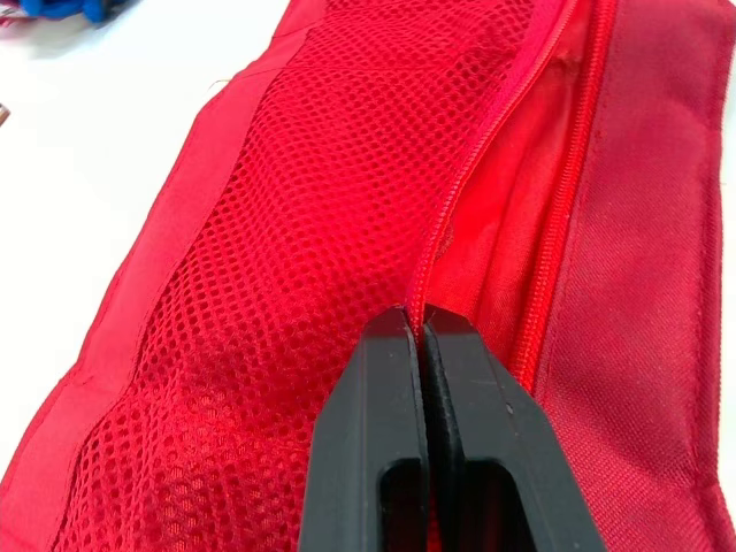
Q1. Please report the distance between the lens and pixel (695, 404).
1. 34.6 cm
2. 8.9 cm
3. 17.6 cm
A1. 2

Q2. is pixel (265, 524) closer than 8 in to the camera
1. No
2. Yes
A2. 2

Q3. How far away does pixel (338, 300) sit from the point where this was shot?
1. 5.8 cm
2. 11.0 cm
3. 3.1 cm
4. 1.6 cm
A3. 2

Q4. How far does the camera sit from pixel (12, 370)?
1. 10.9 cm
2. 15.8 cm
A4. 2

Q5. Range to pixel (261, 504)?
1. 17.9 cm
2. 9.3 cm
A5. 2

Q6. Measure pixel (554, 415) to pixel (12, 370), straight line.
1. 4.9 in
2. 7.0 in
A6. 2

